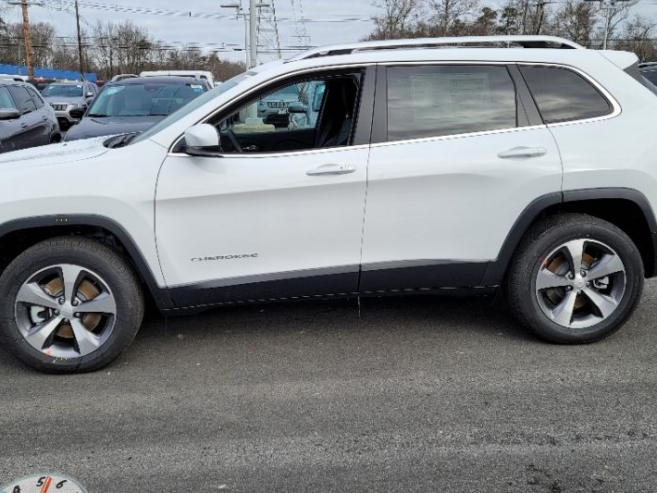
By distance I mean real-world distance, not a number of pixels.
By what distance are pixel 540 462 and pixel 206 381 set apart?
1.83m

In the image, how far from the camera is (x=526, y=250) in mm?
3967

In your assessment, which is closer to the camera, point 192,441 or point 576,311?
point 192,441

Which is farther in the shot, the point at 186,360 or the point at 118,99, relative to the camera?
the point at 118,99

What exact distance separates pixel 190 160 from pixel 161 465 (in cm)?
165

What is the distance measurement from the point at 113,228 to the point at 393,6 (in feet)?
194

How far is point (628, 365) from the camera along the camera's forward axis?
3.84m

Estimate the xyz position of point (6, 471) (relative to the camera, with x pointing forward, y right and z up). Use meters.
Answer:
(2.84, -1.42, -0.99)

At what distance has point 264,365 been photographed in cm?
389

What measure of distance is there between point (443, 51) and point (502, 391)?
206 centimetres

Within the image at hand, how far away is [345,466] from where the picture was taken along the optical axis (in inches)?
112

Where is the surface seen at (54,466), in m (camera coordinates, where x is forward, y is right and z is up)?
(2.87, -1.22, -0.98)

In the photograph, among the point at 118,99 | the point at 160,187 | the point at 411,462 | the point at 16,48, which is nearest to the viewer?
the point at 411,462

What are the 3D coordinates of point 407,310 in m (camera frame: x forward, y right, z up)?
(4.77, 0.58, -0.47)

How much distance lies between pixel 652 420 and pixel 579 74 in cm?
209

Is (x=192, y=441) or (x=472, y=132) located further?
(x=472, y=132)

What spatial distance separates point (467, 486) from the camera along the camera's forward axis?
2.71 metres

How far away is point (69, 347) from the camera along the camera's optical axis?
148 inches

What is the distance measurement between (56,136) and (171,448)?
9100 millimetres

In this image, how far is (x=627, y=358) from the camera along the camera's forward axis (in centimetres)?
394

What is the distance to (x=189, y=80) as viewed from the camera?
10.1m

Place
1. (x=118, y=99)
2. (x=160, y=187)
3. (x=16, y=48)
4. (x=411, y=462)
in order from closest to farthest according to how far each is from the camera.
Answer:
1. (x=411, y=462)
2. (x=160, y=187)
3. (x=118, y=99)
4. (x=16, y=48)

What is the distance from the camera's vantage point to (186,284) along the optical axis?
12.2ft
